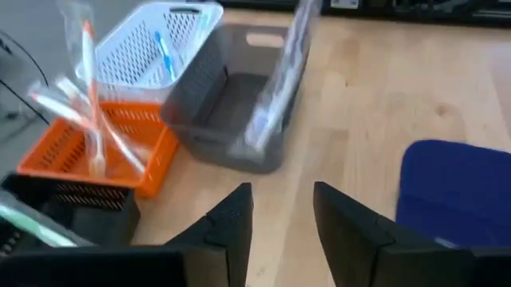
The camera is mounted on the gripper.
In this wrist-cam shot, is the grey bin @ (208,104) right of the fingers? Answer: Nope
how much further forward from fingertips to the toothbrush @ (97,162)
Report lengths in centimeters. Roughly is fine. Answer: ~18 cm
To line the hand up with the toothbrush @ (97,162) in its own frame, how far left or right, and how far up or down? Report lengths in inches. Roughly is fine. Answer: 8 in left, 3 in down
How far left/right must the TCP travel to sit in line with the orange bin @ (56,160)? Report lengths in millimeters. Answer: 258 mm left
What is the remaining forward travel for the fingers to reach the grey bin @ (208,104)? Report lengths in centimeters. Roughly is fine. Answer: ~28 cm
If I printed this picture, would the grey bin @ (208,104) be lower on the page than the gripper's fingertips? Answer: Nope
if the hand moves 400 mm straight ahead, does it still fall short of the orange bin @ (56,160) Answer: Nope
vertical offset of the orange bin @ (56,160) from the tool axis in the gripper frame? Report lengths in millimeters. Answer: 69 mm down
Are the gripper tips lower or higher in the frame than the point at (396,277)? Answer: Higher
